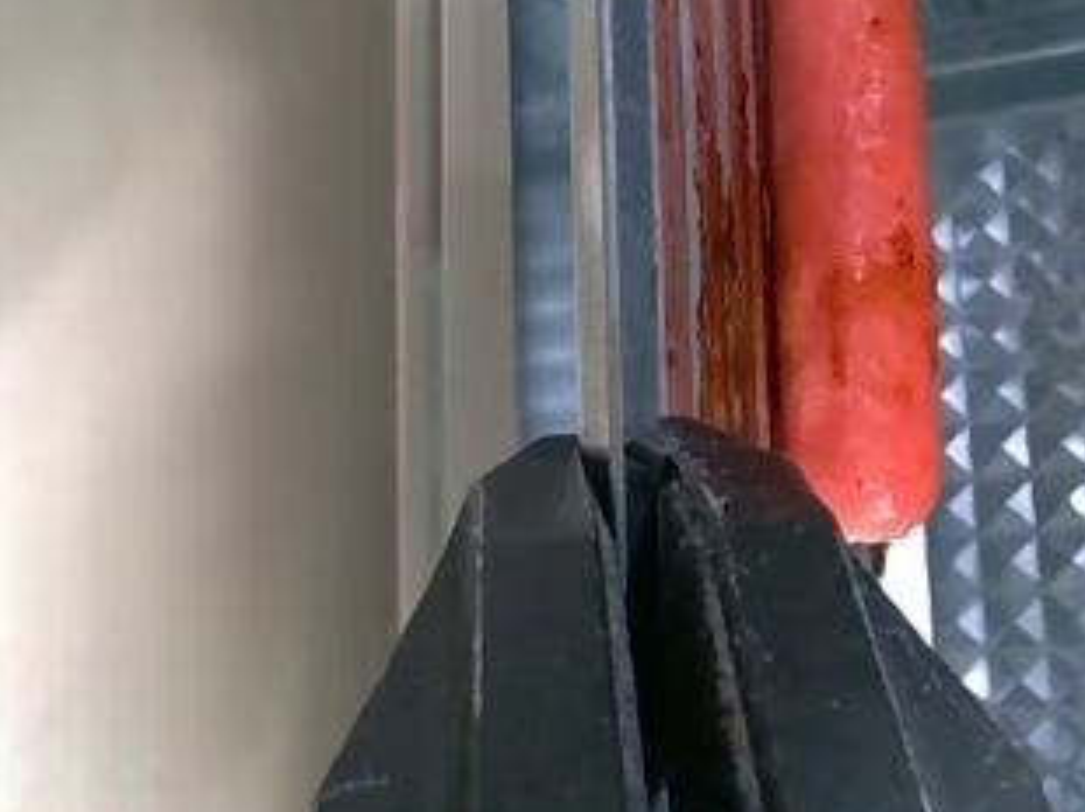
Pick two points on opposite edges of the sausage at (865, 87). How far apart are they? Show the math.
Real size ≈ 1.6 cm
Edges: (767, 92), (921, 85)
Size in pixels = √((921 − 767)² + (92 − 85)²) = 154 px
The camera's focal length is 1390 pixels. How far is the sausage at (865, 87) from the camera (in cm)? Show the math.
Depth = focal length × real size ÷ size in pixels = 1390 × 1.6 ÷ 154 = 14.4 cm
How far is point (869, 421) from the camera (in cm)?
13.7
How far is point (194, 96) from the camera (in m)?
0.223
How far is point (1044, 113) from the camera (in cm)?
30.6
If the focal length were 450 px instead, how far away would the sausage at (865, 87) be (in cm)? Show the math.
Depth = focal length × real size ÷ size in pixels = 450 × 1.6 ÷ 154 = 4.7 cm
